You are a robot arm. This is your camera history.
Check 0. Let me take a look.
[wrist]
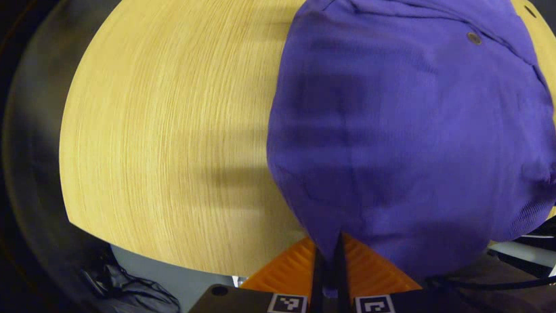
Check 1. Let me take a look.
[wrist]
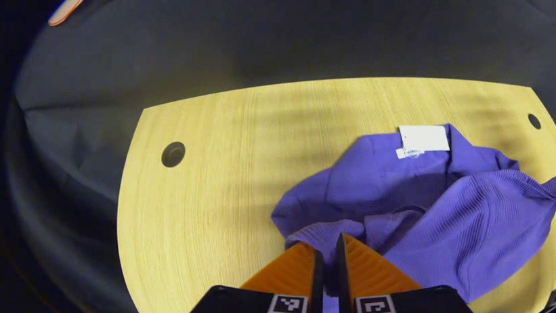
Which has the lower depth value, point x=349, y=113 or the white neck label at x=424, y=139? The white neck label at x=424, y=139
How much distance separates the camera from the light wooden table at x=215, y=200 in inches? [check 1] 14.0 inches
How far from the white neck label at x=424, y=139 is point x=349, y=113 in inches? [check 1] 5.9 inches
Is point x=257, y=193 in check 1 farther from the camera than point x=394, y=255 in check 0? Yes
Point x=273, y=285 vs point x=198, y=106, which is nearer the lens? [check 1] Point x=273, y=285
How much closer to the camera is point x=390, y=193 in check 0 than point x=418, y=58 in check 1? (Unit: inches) 6.0 inches
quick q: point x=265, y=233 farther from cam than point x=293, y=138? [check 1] No
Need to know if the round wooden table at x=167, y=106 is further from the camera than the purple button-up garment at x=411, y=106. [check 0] Yes
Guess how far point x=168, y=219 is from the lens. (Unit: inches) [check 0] 7.5 inches
